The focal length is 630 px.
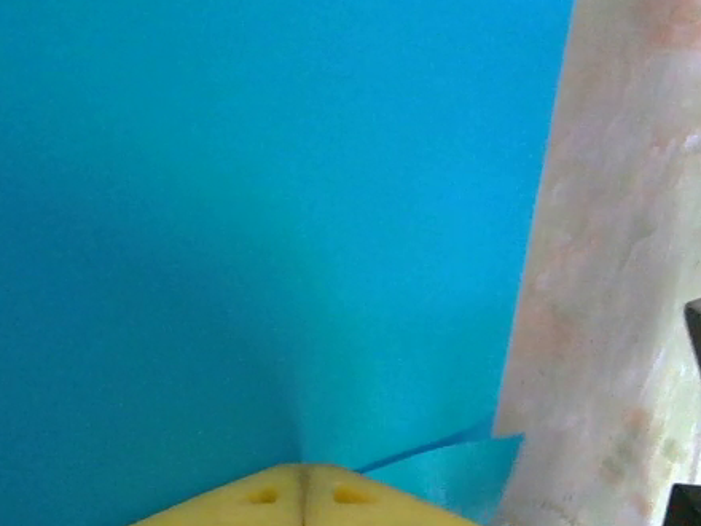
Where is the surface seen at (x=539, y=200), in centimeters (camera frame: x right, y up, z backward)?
(3.9, 1.3, -13.5)

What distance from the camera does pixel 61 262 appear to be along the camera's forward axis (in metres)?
0.058

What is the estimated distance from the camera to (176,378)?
0.073m

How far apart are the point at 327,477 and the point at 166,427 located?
0.077 ft

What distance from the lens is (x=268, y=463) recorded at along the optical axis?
8.8cm

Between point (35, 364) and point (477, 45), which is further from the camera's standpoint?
point (477, 45)

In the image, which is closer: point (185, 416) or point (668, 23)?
point (185, 416)

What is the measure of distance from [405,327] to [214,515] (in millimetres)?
47

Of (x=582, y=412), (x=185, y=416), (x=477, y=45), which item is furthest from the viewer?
(x=582, y=412)

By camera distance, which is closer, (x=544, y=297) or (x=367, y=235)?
(x=367, y=235)

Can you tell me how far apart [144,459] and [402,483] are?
0.195 feet

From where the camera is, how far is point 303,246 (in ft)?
0.275

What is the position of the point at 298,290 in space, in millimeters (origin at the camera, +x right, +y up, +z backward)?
(-7, -4, -85)

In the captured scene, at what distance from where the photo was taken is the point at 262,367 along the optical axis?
83 millimetres

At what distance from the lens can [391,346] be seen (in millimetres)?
105

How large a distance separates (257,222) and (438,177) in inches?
1.54

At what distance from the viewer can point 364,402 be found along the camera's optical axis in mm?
102

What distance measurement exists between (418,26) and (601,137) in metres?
0.079

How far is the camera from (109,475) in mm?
69

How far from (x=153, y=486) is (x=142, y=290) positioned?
0.025 metres

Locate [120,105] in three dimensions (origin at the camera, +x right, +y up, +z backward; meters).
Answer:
(-0.022, 0.015, -0.059)

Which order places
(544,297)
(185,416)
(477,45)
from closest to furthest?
1. (185,416)
2. (477,45)
3. (544,297)

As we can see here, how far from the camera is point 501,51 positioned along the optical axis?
0.109 metres
